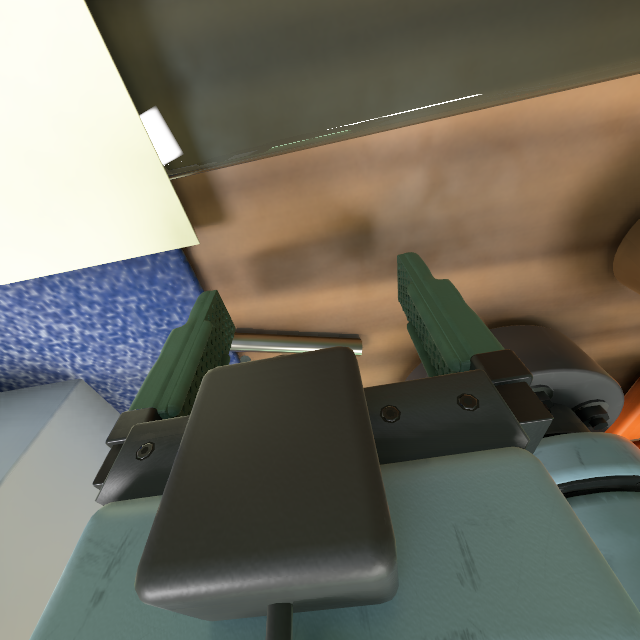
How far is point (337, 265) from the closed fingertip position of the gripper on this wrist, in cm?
3.9

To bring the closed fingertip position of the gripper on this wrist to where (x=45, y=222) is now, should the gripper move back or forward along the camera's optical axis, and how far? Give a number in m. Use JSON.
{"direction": "back", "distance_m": 0.020}

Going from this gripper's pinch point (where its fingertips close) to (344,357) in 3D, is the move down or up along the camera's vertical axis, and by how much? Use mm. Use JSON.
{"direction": "down", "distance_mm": 21}

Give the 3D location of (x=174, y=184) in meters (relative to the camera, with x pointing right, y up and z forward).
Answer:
(-0.077, 0.071, 0.151)

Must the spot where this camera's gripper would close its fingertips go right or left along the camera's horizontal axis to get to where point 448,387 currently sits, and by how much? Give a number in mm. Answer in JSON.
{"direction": "right", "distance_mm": 36}

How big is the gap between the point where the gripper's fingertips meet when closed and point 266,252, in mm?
44

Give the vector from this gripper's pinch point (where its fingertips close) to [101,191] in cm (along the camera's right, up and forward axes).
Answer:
(-9.4, 4.4, -2.7)

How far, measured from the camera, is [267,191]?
0.510ft

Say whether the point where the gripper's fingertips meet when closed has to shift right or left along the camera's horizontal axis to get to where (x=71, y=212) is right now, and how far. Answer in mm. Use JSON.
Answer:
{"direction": "left", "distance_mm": 112}

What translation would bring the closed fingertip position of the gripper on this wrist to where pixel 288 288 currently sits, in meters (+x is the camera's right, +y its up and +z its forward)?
(-0.016, 0.007, 0.037)

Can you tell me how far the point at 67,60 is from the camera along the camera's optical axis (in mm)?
103

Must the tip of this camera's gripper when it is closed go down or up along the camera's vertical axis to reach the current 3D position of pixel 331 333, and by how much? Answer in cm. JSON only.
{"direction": "down", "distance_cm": 2.5}

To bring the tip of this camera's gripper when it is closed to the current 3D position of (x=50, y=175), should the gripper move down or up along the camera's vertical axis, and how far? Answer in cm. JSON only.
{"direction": "up", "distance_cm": 4.9}

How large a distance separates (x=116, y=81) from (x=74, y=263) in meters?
0.091

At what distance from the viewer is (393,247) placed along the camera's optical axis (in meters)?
0.180

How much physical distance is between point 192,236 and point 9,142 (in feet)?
0.245

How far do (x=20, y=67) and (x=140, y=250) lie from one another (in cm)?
7.3

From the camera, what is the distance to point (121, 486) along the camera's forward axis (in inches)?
2.57

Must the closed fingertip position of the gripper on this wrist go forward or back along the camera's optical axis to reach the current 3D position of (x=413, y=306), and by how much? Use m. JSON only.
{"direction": "back", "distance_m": 0.029}

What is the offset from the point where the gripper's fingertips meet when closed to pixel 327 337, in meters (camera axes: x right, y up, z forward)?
(0.011, -0.028, 0.062)
